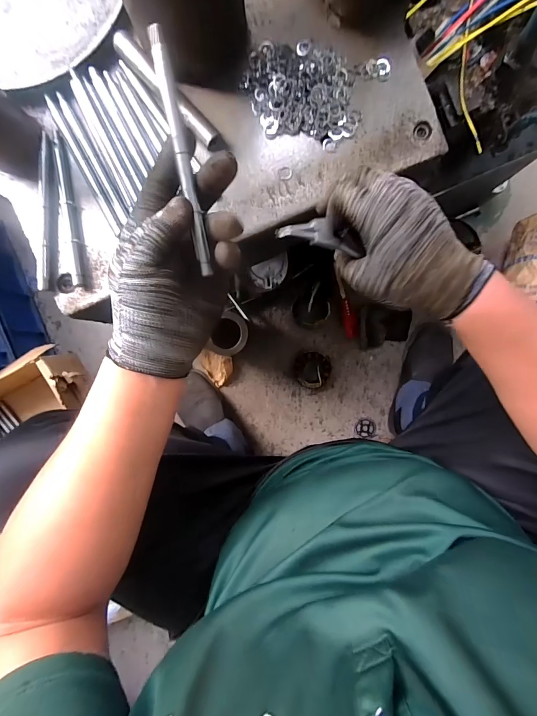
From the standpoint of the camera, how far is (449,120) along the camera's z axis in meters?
0.467

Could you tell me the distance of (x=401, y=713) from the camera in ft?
0.569

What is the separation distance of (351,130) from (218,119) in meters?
0.143

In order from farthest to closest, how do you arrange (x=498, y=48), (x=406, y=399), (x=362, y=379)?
(x=362, y=379) > (x=406, y=399) > (x=498, y=48)

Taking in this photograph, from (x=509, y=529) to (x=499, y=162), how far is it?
0.552 meters

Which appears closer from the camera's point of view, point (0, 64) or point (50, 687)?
point (50, 687)

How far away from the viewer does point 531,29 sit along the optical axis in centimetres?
38.5

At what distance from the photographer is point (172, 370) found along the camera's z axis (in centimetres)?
28.6

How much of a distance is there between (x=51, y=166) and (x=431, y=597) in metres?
0.511

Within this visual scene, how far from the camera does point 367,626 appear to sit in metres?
0.229

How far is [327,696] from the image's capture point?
0.199 metres

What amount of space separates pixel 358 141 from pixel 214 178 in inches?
8.22

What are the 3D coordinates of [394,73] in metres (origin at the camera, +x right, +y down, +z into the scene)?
(0.135, -0.304, 0.374)

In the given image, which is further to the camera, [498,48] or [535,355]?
[498,48]

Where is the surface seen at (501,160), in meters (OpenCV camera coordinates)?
(0.377, -0.320, 0.564)

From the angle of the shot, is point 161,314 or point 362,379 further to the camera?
point 362,379

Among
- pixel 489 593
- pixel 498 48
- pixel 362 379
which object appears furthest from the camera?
pixel 362 379

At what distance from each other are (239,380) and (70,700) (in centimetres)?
62.9

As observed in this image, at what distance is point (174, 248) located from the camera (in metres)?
0.257

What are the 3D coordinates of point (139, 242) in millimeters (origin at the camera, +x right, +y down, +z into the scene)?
(-90, -80, 246)

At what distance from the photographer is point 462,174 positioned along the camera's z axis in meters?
0.556

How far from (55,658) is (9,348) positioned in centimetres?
61.5

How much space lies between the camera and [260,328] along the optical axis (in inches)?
32.42
